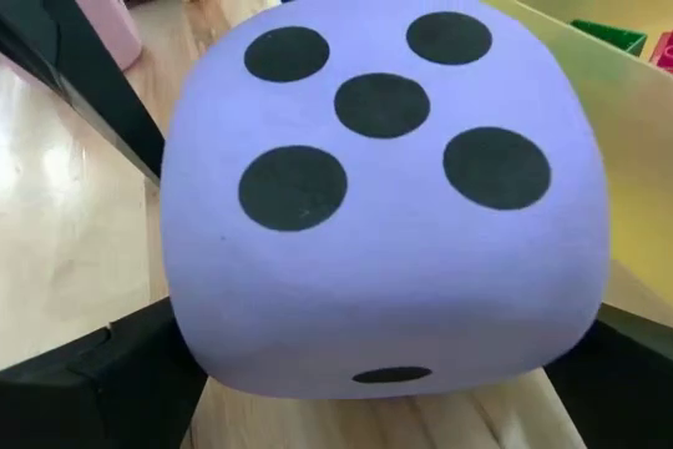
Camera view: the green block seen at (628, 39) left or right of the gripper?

Right

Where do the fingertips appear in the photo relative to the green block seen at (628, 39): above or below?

Below

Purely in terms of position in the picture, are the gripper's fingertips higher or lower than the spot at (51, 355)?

Higher

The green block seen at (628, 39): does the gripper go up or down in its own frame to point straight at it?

Up

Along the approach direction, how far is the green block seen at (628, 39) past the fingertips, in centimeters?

~8.5 centimeters

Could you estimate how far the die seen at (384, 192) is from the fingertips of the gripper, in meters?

~0.055 meters

